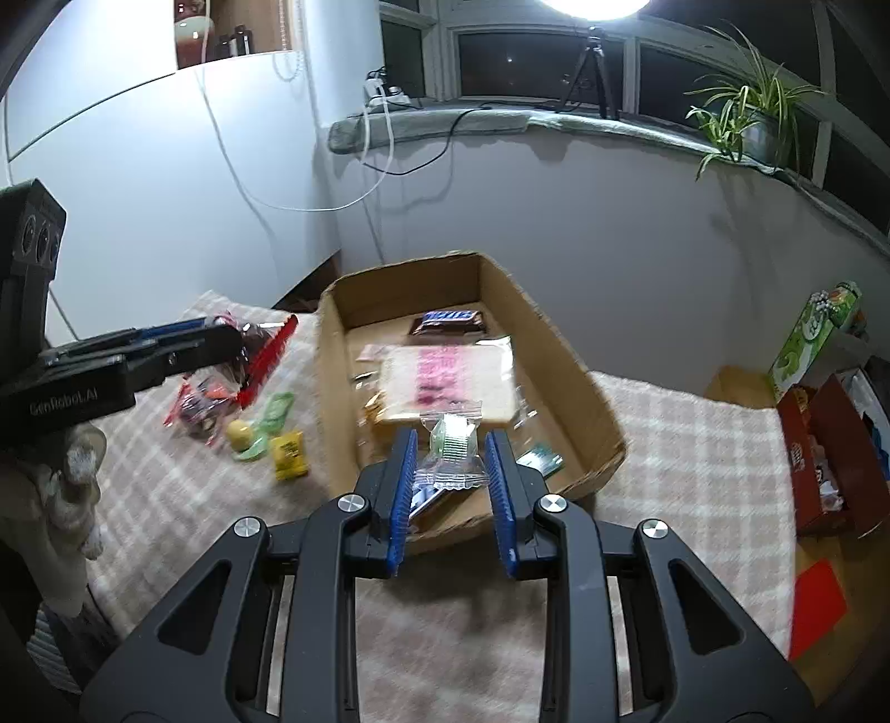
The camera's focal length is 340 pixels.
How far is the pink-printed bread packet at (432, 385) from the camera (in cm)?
24.6
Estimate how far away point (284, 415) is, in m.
0.278
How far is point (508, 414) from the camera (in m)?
0.226
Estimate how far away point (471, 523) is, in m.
0.145
